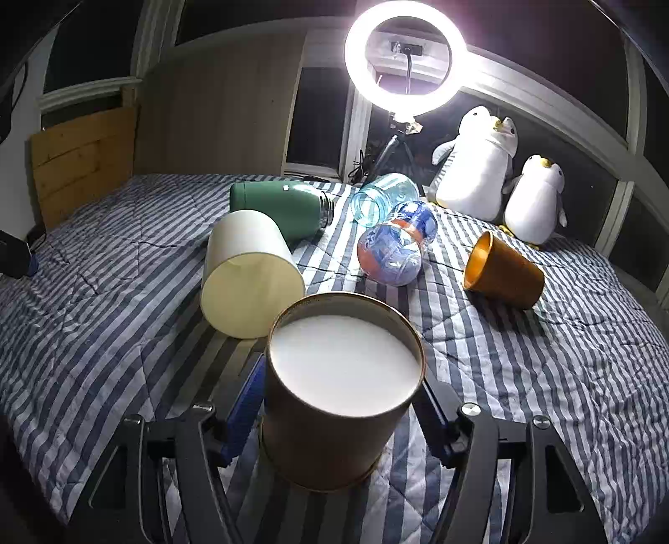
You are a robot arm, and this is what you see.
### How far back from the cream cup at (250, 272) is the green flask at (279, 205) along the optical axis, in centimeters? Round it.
12

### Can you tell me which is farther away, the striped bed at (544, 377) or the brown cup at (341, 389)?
striped bed

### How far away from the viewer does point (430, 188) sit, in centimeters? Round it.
56

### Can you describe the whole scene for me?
A striped, quilted cover is spread out in front of me, with a green flask, clear bluish bottles and several cups lying on it. An upright cup with white contents is between my gripper's jaws. Behind, a lit ring light on a stand and two white plush penguins sit in front of dark windows.

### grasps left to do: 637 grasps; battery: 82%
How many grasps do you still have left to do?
I have 637 grasps left to do.

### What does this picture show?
It shows my gripper around a cup of white contents, above a striped quilted cover with other cups, bottles and two toy penguins on it.

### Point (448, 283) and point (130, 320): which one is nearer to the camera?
point (130, 320)

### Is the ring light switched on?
Yes, it's lit.

